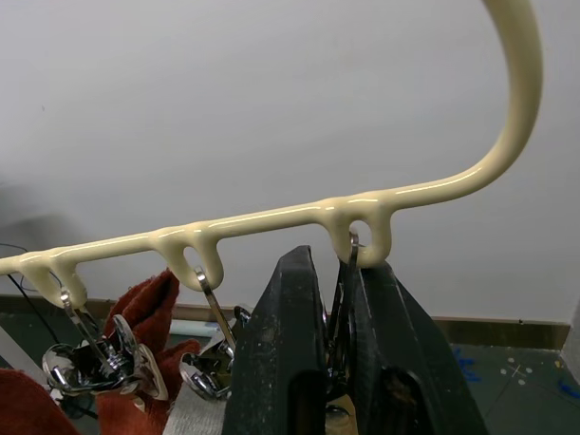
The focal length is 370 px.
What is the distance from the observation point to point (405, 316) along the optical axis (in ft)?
0.23

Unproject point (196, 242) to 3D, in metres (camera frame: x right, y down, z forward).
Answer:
(-0.022, 0.006, 0.087)

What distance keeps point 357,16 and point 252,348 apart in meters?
0.64

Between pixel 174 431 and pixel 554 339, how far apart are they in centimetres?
105.8

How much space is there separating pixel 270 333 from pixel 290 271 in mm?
17

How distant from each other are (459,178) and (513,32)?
27 millimetres

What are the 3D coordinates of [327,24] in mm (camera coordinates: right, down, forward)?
(59, -314, 604)

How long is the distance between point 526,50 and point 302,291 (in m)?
0.06

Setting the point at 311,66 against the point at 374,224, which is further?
the point at 311,66

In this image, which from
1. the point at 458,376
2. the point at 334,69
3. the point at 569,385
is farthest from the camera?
the point at 569,385

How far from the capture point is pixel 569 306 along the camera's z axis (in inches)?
33.05

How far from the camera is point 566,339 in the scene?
881 millimetres

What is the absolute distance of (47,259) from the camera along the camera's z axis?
3.88 inches

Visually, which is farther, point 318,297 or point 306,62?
point 306,62

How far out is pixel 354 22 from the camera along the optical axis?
594 mm

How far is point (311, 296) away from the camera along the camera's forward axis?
0.235 feet

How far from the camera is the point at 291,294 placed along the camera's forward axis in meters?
0.07

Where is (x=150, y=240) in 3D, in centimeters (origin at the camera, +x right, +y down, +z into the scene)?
(-3.4, 0.6, 9.0)

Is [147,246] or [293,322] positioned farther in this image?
[147,246]

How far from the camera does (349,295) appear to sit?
0.08 m

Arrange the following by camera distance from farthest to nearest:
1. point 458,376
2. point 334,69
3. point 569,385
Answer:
point 569,385 > point 334,69 > point 458,376

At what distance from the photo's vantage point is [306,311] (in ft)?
0.23
